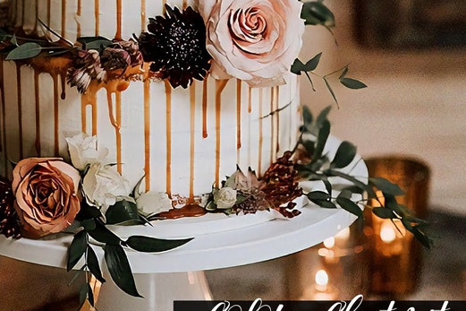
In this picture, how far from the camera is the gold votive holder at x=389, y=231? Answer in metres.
1.106
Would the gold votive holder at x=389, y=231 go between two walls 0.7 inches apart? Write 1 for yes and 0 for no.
0
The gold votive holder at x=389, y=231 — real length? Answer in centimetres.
10.4
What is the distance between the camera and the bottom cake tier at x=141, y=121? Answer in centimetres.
89.8
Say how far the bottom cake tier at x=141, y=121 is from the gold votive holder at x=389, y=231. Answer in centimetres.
30.2
